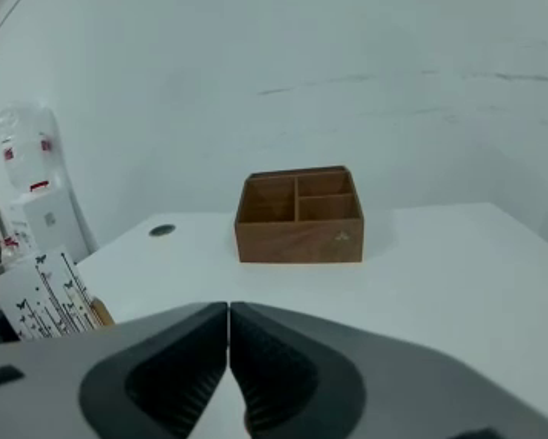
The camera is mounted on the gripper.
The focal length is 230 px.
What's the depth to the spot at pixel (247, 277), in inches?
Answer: About 14.2 in.
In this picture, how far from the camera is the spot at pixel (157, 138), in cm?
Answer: About 76.2 cm.
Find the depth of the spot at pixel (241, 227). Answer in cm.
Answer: About 37.0 cm.
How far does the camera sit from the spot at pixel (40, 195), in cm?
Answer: About 80.2 cm.
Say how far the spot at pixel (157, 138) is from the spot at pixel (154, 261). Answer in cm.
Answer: About 56.1 cm.
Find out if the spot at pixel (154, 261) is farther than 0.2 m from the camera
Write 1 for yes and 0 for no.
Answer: 1
